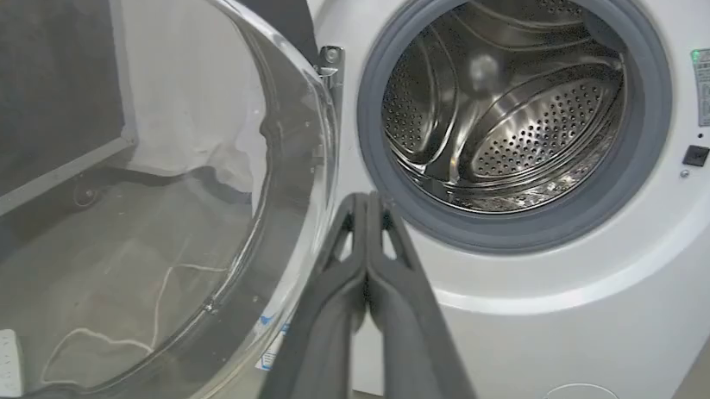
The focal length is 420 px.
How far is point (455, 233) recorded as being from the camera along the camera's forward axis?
0.539 m

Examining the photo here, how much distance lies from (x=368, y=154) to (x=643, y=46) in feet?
1.019

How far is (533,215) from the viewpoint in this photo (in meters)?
0.522

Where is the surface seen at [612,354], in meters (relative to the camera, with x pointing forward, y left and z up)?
(0.537, -0.336, -0.205)

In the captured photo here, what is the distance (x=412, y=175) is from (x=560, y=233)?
198 millimetres

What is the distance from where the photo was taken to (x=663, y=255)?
1.532 feet

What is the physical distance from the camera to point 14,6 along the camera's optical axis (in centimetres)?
19.8

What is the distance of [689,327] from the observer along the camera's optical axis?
493 mm

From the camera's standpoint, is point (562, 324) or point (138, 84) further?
point (562, 324)

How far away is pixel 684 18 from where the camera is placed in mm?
372

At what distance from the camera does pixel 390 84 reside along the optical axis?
495mm

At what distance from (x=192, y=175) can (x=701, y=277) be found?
0.549 meters

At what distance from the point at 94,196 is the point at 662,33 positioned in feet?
1.645

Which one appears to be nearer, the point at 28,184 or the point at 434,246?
the point at 28,184

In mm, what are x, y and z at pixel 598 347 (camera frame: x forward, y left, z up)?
(536, -316, -194)

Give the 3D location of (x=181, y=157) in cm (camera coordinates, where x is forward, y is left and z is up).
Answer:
(29.4, 11.9, 2.9)

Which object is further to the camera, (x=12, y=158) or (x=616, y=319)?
(x=616, y=319)

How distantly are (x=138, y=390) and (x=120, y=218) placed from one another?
113mm

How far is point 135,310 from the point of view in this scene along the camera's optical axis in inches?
11.49

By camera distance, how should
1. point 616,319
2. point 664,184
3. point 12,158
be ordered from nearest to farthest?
point 12,158
point 664,184
point 616,319

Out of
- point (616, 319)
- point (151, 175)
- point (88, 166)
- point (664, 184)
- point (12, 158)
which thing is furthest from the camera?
point (616, 319)

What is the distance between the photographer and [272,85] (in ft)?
0.980

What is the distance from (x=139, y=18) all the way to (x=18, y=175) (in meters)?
0.106
